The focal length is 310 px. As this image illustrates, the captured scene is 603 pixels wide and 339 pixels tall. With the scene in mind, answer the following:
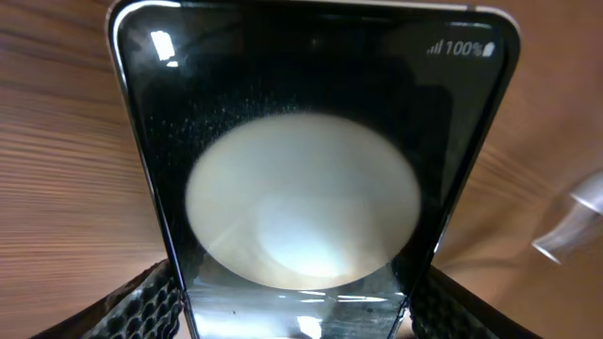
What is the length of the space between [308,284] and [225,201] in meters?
0.036

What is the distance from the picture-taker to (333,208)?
0.074m

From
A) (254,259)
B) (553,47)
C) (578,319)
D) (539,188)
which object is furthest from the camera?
(578,319)

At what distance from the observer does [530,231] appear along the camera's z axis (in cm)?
41.3

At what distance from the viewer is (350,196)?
72mm

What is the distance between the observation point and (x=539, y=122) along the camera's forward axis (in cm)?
22.1

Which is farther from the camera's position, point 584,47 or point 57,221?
point 584,47

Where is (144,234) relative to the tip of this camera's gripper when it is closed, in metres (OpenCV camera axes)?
(-0.065, -0.007, 0.032)

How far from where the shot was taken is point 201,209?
7.3cm

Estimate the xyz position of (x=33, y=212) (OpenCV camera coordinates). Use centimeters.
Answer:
(-9.0, 1.4, 10.1)

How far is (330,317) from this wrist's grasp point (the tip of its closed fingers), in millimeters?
17

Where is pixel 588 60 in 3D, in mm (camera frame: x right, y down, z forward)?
(185, -71, 197)

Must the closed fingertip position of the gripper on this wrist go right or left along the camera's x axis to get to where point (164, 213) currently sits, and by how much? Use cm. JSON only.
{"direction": "left", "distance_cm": 3.2}

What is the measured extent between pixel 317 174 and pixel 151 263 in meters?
0.109

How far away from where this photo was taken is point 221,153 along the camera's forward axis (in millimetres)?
66

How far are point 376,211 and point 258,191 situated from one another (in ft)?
0.094

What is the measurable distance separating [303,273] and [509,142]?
8.15 inches

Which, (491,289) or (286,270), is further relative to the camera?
(491,289)

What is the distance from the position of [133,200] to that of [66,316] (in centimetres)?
7.4

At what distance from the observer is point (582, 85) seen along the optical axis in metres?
0.214

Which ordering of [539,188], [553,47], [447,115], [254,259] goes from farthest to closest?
1. [539,188]
2. [553,47]
3. [254,259]
4. [447,115]

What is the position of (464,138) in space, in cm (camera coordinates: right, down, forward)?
(3.4, -0.6, 6.3)

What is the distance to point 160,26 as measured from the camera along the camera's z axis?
0.052 meters

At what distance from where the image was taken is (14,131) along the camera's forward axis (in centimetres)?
8.5

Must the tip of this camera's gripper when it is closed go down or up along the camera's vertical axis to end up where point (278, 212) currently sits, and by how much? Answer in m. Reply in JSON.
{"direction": "up", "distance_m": 0.023}

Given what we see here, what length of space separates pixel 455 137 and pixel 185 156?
57 millimetres

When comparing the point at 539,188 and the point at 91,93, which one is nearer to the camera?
the point at 91,93
